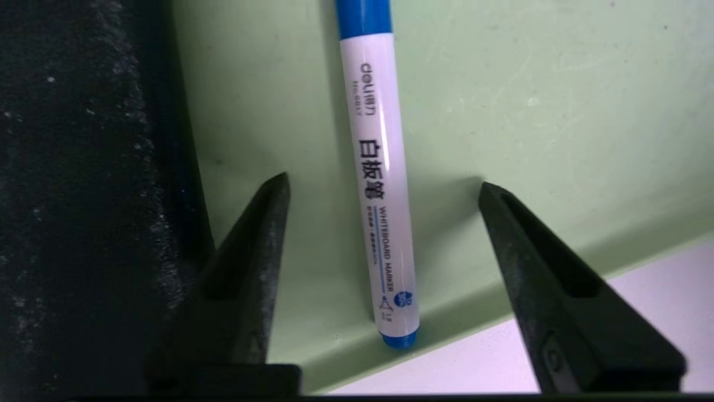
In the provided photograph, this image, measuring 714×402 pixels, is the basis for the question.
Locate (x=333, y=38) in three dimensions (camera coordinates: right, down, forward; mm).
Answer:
(-7, -47, 103)

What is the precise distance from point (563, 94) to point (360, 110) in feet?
0.218

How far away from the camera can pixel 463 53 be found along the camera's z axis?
0.348 ft

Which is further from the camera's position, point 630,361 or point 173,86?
point 173,86

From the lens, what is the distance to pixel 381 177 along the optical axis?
0.101m

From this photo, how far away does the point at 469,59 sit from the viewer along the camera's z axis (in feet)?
0.350

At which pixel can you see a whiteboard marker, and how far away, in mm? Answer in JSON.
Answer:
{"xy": [384, 190], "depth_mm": 102}

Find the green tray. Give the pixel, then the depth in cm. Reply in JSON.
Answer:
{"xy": [530, 112], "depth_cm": 11.3}

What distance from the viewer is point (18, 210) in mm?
75

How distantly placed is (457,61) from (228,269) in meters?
0.086

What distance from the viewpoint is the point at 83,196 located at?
0.252 feet

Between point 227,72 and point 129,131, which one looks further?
point 227,72

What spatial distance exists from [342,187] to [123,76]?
0.219 feet

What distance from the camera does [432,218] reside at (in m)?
0.125

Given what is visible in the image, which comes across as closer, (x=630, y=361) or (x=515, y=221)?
(x=630, y=361)

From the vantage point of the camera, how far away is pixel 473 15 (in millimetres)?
102

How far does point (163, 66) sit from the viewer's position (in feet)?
0.265

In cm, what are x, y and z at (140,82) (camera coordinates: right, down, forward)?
(-4.7, -2.6, 7.7)

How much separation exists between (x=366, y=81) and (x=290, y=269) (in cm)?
7.3
